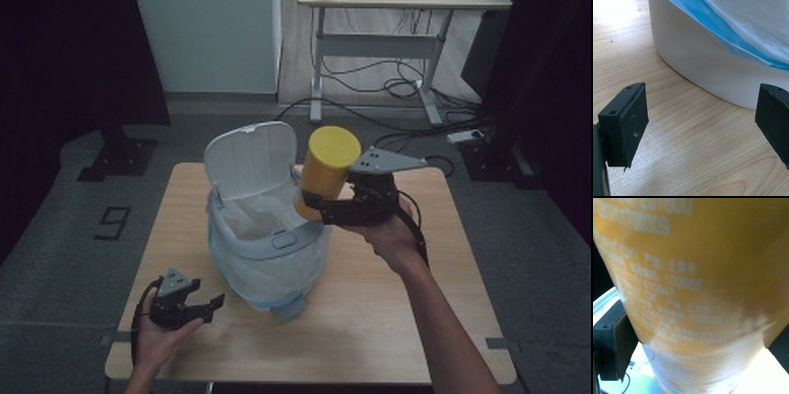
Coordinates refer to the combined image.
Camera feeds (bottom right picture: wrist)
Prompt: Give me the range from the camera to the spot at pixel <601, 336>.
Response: 0.067 m.

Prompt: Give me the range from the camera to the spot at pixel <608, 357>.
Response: 0.070 m.

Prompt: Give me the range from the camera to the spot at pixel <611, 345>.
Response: 0.069 m.

